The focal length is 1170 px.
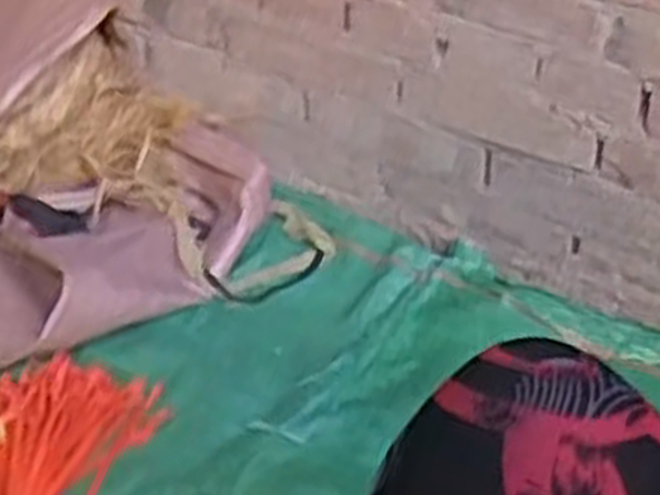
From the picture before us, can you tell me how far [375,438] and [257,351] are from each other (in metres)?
0.221

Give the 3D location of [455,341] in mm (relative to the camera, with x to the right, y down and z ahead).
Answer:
(138, 103, 1288)

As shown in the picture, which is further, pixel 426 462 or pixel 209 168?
pixel 209 168

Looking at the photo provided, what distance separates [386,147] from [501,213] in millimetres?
181

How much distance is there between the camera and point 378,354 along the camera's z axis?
1287mm

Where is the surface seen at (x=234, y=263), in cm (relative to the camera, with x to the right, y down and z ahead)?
(-11.3, 1.9, 146.7)

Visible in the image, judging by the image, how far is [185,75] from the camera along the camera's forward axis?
158.6 cm

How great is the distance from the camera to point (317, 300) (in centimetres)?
138.6

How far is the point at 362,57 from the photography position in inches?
55.37

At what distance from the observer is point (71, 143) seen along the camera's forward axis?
1478mm

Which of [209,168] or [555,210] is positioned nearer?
[555,210]

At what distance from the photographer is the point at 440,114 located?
1.375 m

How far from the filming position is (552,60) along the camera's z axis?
4.051 ft

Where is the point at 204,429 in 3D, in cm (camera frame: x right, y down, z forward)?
(-11.9, 17.7, 118.7)

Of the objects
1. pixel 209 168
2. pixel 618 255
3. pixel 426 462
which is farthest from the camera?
pixel 209 168

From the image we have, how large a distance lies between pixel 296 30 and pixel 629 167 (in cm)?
46.4

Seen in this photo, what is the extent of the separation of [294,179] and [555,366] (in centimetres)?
106.9

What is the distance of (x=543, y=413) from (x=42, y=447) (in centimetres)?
74.0

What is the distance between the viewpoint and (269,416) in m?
1.206

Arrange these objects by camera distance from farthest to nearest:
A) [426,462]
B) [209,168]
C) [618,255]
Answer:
[209,168] → [618,255] → [426,462]

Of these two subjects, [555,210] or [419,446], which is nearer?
[419,446]

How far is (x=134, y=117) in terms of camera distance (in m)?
1.476

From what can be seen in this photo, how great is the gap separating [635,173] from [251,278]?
0.485 meters
